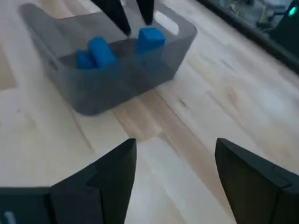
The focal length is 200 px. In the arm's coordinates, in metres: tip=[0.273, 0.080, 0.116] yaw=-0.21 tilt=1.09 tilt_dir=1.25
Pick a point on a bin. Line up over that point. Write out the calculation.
Bin: at (119, 84)
Where the gripper would land: (141, 215)
Gap right in the image ≈ -0.044 m
Gap up in the image ≈ 0.134 m
Image right, in the arm's axes = (cos(yaw), sin(yaw)) = (cos(-0.21), sin(-0.21)) = (0.978, -0.208)
Image up, in the arm's axes = (-sin(yaw), cos(yaw)) = (0.208, 0.978)
Move = gap right × image right + gap up × image up = -0.044 × (0.978, -0.208) + 0.134 × (0.208, 0.978) = (-0.015, 0.140) m
Goal = tip + move = (0.273, 0.080) + (-0.015, 0.140) = (0.258, 0.220) m
Distance to move = √((-0.015)² + 0.140²) = 0.141 m
Lined up to begin with (within 0.02 m)? 0.141 ≥ 0.02, so no
